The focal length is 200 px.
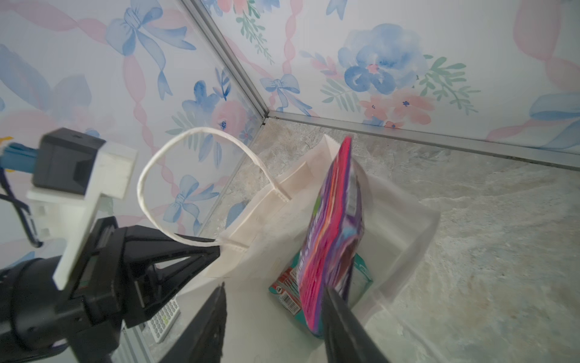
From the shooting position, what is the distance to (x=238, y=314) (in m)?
0.237

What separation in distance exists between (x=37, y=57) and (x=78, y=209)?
40.7cm

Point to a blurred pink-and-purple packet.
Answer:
(330, 245)

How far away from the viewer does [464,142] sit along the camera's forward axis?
39.9 centimetres

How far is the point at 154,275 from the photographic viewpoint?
175 mm

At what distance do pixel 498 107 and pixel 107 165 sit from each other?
530 mm

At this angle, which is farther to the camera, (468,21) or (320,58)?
(320,58)

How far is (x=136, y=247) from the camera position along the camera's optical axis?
168mm

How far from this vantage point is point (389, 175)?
432 mm

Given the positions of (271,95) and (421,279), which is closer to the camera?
(421,279)

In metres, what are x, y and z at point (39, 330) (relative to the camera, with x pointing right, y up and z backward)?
(-0.152, -0.089, -0.129)

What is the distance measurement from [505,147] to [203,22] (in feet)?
2.264

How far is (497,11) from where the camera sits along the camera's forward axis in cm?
25.2

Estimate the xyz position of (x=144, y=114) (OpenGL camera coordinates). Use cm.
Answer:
(-31.6, 15.0, -48.4)

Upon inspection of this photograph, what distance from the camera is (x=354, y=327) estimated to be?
7.0cm

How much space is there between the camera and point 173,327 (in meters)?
0.511

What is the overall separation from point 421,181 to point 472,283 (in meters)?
0.170

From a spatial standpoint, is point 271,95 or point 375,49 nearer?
point 375,49
